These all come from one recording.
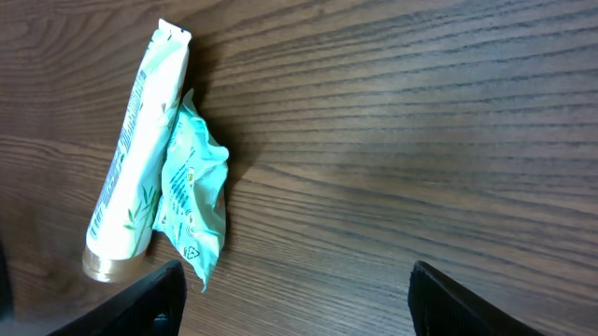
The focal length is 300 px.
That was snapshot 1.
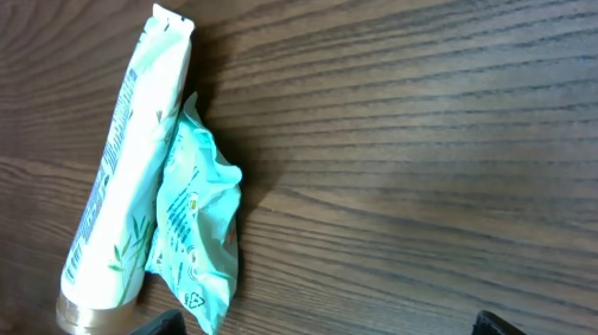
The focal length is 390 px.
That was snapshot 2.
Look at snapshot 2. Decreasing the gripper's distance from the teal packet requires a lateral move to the left.
